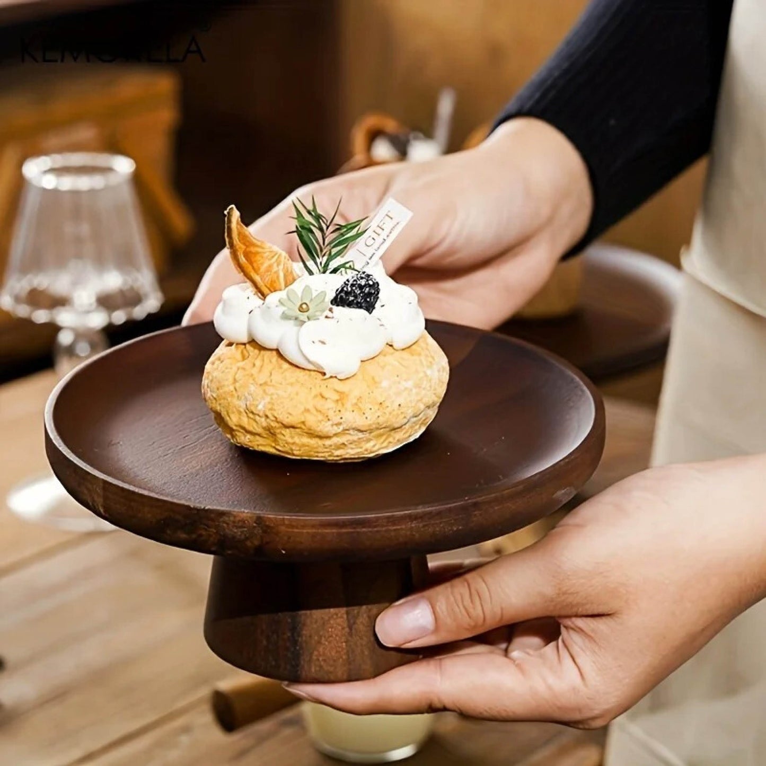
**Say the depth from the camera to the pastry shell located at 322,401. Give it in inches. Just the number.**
26.2

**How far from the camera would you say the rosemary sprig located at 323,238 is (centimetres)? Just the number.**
70.3

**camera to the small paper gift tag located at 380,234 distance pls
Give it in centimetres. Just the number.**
69.7

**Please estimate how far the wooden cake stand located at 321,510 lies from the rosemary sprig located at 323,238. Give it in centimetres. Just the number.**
12.8

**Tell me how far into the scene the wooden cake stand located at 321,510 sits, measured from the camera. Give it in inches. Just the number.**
24.4

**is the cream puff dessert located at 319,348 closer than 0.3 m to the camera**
no

